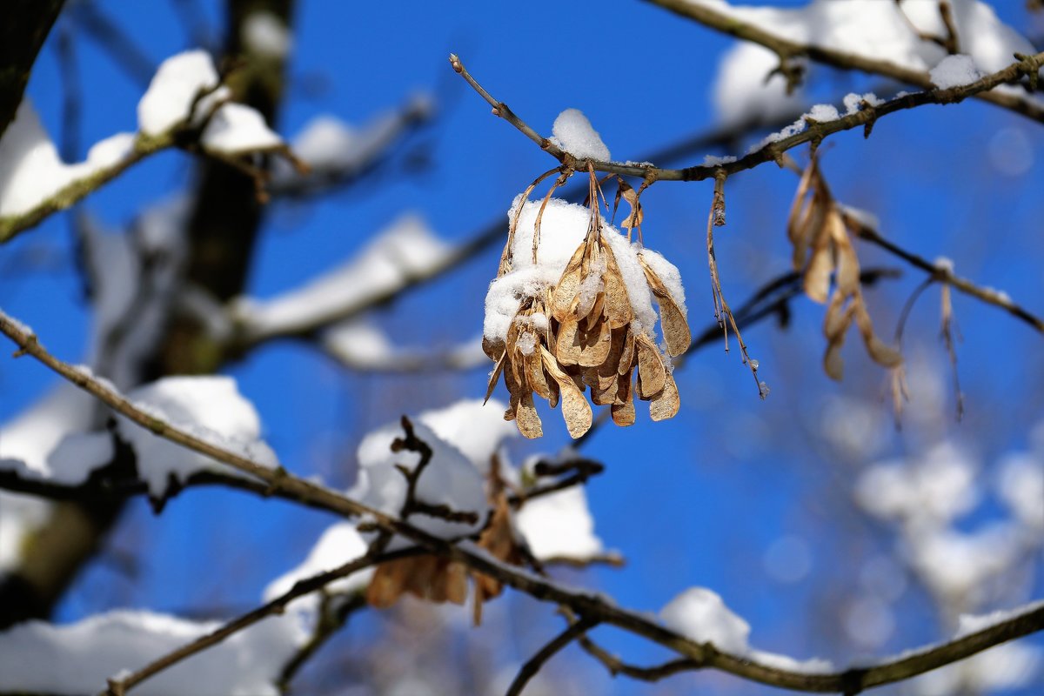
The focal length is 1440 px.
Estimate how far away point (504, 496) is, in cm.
73.8
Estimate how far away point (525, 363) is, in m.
0.509
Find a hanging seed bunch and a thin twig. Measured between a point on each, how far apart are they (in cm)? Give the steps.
Hanging seed bunch: at (580, 317), depth ≈ 50.8 cm
Thin twig: at (715, 282), depth ≈ 51.9 cm
Offset in the image plane ≈ 5.1 cm
Depth offset = 51.9 - 50.8 = 1.1 cm
Straight-line distance = √(offset in the image plane² + depth offset²) = √(5.1² + 1.1²) = 5.2 cm
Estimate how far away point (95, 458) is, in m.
0.742
